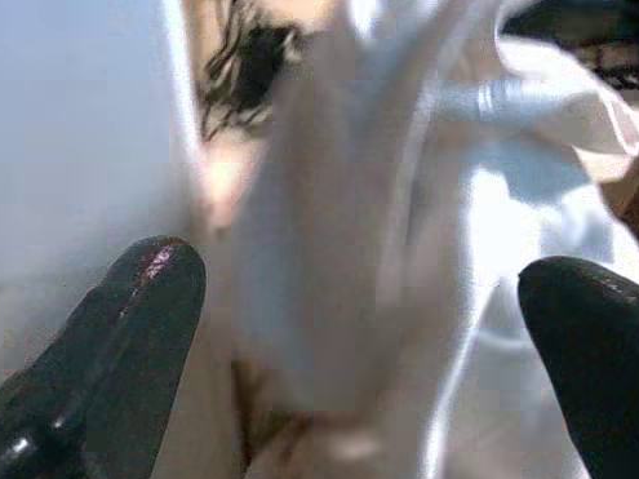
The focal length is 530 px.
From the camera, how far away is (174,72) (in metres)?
0.242

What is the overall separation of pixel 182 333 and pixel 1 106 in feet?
0.648

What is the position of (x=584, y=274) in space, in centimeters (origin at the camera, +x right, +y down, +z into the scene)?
(4.5, 0.6, 8.9)

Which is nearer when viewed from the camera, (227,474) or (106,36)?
(106,36)

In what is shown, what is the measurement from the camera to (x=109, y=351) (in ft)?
0.209

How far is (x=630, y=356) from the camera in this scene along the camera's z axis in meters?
0.074

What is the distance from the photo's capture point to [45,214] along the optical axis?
26.1 cm

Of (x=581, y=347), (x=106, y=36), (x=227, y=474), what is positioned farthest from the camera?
(x=227, y=474)

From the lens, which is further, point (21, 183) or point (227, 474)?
point (227, 474)

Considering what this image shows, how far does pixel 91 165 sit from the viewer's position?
0.832 ft

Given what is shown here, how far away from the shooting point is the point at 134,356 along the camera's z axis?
7.0 cm

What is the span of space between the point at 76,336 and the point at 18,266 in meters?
0.240

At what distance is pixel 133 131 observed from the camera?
250 mm

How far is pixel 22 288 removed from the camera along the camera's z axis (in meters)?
0.277

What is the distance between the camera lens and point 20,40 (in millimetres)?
222

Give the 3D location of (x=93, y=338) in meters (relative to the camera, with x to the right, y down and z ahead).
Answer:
(-0.028, 0.012, 0.065)

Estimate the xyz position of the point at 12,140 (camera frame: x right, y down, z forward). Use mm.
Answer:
(-142, -46, 240)

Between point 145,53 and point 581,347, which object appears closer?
point 581,347

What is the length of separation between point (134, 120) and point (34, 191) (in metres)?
0.061

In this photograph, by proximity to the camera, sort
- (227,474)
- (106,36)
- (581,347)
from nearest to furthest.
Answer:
(581,347), (106,36), (227,474)

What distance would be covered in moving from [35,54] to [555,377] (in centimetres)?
23.7
